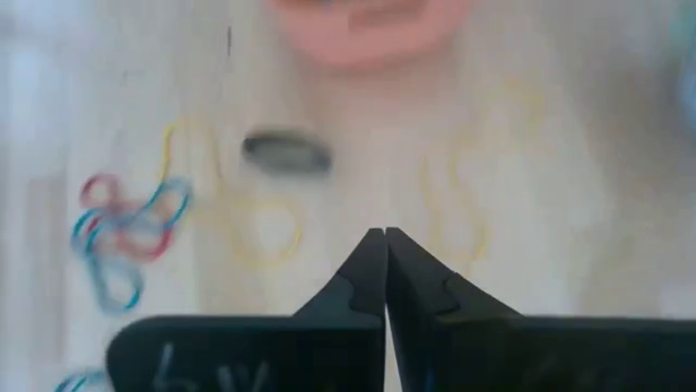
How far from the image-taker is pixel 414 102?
0.256 m

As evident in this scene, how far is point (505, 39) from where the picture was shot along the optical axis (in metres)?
0.262

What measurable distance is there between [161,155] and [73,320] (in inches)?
4.98

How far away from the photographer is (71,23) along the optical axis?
11.80 inches

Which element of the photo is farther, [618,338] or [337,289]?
[337,289]

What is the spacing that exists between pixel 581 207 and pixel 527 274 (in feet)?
0.190

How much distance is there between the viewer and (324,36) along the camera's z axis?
8.63 inches

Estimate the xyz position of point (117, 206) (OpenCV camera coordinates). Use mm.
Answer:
(-166, 8, 255)

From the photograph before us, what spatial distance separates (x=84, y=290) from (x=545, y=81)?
14.01 inches

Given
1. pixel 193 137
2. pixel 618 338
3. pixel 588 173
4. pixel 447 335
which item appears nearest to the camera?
pixel 618 338

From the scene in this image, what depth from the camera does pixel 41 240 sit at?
0.830ft

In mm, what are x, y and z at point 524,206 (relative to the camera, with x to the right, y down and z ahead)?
(117, 7, 232)

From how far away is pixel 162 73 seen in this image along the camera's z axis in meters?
0.280

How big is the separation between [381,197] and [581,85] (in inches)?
6.46

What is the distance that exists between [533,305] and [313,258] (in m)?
0.141

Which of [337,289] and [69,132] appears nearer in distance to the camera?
[337,289]

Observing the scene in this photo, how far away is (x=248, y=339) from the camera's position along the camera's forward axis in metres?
0.034

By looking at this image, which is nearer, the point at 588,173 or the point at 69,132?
the point at 588,173

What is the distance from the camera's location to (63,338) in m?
0.234

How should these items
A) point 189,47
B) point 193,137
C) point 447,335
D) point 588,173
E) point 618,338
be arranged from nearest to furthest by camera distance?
point 618,338 → point 447,335 → point 588,173 → point 193,137 → point 189,47

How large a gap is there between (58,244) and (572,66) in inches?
15.42

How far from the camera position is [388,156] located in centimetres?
24.8

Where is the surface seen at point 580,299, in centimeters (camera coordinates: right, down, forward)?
(14.4, 6.4, 21.5)
